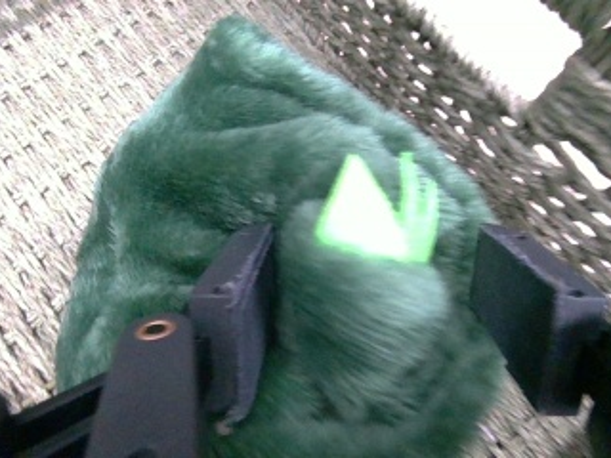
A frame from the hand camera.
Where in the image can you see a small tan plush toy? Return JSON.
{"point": null}
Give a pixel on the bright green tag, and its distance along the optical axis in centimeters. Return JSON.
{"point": [365, 214], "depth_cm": 9.5}
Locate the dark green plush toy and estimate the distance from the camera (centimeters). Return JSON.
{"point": [222, 191], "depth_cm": 10.8}
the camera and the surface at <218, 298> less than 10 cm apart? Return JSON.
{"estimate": true}
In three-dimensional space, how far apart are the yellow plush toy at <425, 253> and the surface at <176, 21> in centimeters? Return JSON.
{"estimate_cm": null}
